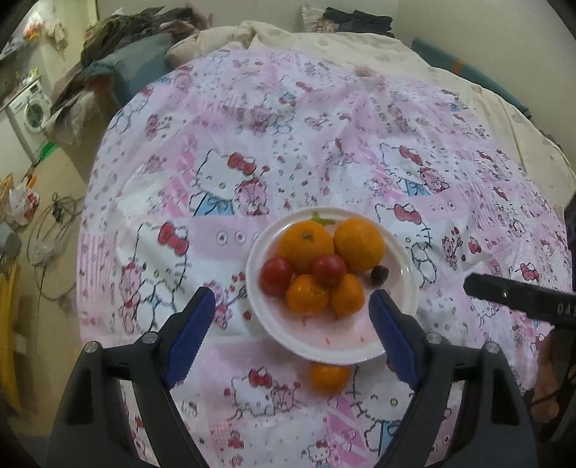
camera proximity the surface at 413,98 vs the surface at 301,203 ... surface at 301,203
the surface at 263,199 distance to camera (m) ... 0.305
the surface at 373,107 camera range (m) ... 0.457
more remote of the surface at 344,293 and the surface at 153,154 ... surface at 153,154
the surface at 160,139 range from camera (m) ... 0.338
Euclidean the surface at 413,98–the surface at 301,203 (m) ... 0.569
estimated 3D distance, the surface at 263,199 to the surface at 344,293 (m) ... 0.164
